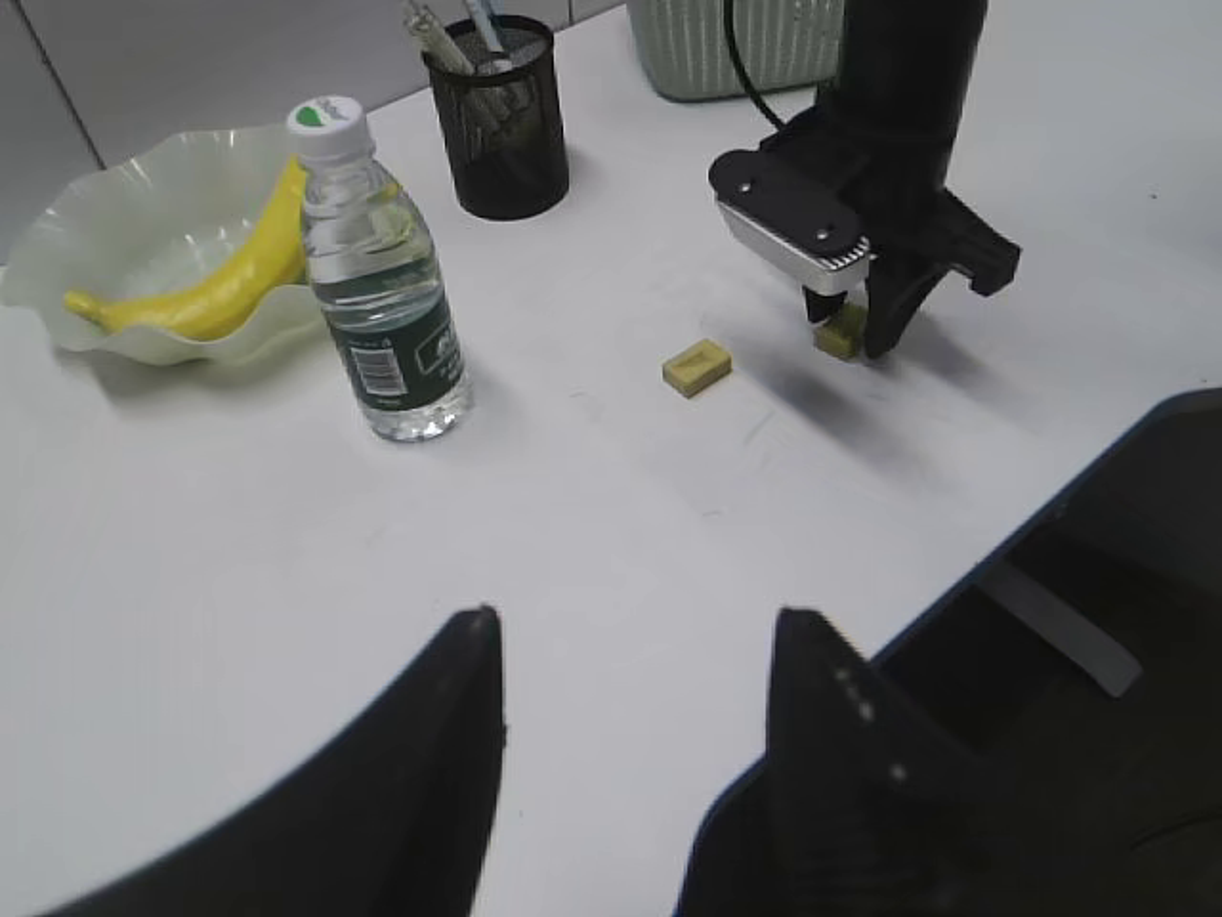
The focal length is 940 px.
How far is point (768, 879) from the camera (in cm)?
33.4
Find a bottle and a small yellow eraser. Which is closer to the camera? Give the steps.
Bottle: at (375, 276), depth ≈ 41.4 cm
Small yellow eraser: at (701, 363), depth ≈ 49.4 cm
Depths: 41.4 < 49.4
Closer: bottle
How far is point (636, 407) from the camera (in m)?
0.49
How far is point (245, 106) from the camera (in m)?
0.68
